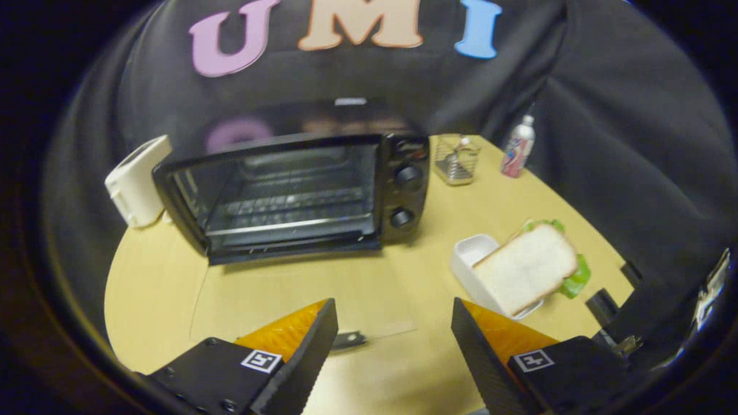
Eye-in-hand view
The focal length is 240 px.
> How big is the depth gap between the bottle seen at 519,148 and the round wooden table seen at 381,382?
The range offset of the bottle seen at 519,148 beyond the round wooden table seen at 381,382 is 33.2cm.
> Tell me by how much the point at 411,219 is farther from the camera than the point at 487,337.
The distance from the camera to the point at 411,219 exceeds that to the point at 487,337 by 23.3cm.
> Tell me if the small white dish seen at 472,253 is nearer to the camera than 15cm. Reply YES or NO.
NO.
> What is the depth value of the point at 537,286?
Looking through the camera, the point at 537,286 is about 21.0cm away.
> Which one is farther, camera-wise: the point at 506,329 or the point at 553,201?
Given the point at 506,329 and the point at 553,201, the farther one from the lens is the point at 553,201.
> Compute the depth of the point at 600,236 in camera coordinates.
In this image, the depth of the point at 600,236 is roughly 38.9cm.
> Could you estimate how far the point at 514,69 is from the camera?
The point at 514,69 is at a depth of 60.4cm.
